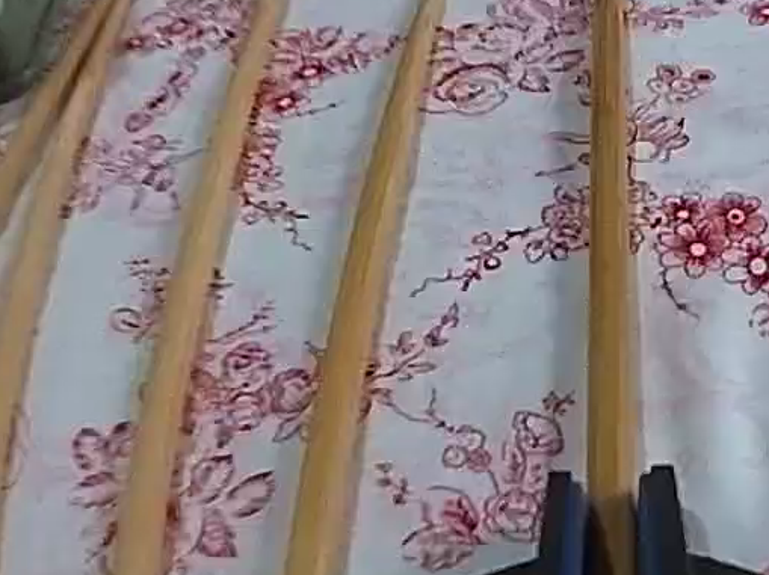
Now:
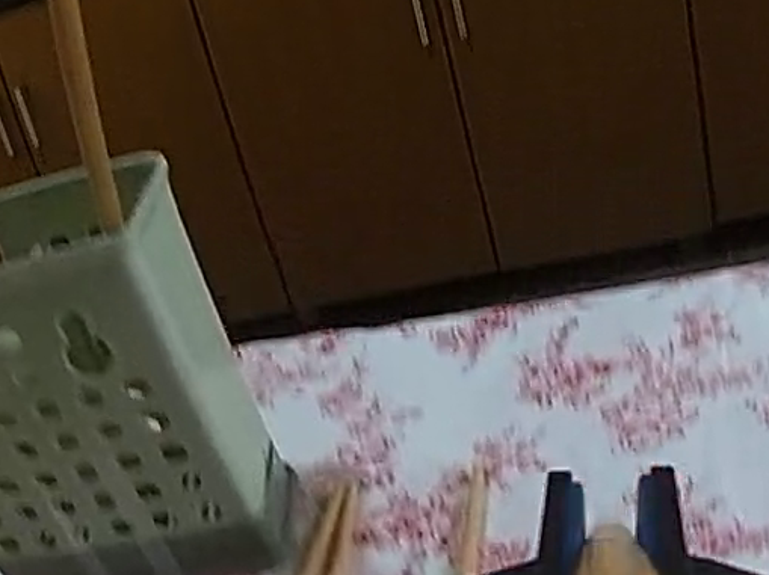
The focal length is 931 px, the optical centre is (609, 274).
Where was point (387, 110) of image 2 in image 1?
out of view
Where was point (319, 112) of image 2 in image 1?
out of view
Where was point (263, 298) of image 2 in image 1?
out of view
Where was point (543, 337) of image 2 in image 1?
out of view
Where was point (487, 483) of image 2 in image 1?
out of view
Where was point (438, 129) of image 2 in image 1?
out of view
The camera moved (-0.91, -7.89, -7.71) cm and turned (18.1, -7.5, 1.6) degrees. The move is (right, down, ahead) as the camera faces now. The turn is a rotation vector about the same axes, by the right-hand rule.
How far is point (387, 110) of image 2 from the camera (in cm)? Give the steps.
Same point in image 1: out of view, so can't triangulate
Depth: about 138.9 cm
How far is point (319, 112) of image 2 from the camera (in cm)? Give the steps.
Same point in image 1: out of view, so can't triangulate
Depth: about 137.6 cm
